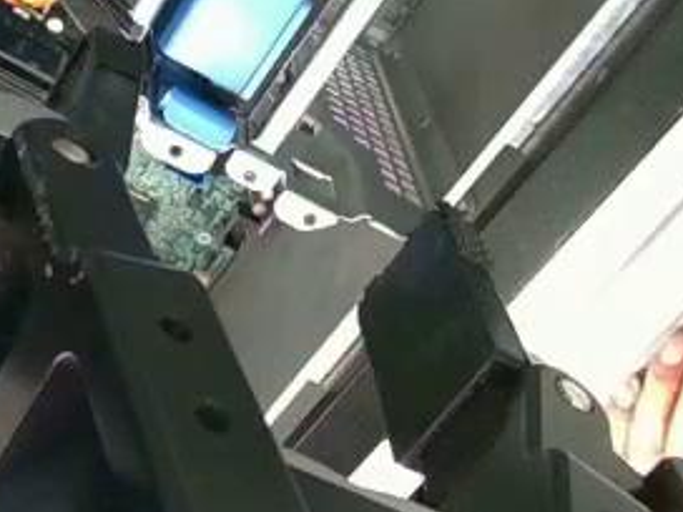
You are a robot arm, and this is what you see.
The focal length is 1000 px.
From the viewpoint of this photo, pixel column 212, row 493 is 7.0 centimeters away.
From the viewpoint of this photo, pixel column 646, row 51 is 20.4 centimeters away.
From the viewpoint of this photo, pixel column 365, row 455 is 25.7 centimeters away.
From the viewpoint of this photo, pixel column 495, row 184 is 22.3 centimeters away.
